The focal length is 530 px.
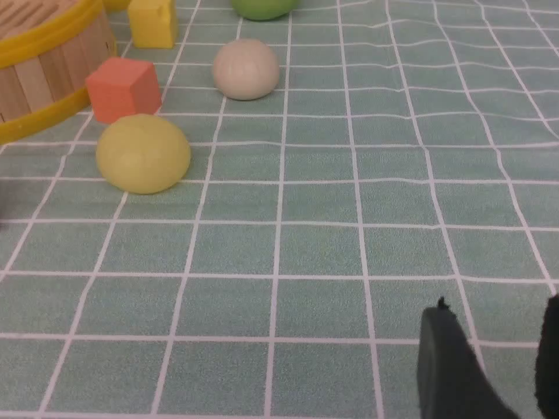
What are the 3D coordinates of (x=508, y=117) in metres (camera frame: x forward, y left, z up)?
(0.375, -0.163, 0.065)

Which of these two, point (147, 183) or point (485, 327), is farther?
point (147, 183)

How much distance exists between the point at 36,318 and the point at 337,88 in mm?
262

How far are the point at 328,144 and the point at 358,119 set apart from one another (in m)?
0.039

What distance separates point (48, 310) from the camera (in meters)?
0.270

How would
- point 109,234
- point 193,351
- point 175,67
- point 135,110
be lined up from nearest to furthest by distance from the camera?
1. point 193,351
2. point 109,234
3. point 135,110
4. point 175,67

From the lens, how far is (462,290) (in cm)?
26.3

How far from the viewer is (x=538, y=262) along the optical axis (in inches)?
10.78

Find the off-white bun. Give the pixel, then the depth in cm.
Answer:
(246, 68), 39.9 cm

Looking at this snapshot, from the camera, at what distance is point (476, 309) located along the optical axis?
25.3cm

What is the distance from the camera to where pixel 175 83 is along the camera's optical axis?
0.442m

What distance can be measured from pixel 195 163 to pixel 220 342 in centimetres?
14.3

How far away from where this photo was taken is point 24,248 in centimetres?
30.6

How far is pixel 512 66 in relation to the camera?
43.0 centimetres

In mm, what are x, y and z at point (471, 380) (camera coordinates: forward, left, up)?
(85, -31, -28)

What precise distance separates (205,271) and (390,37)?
299mm

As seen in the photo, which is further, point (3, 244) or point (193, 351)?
point (3, 244)

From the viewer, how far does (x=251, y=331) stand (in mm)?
251
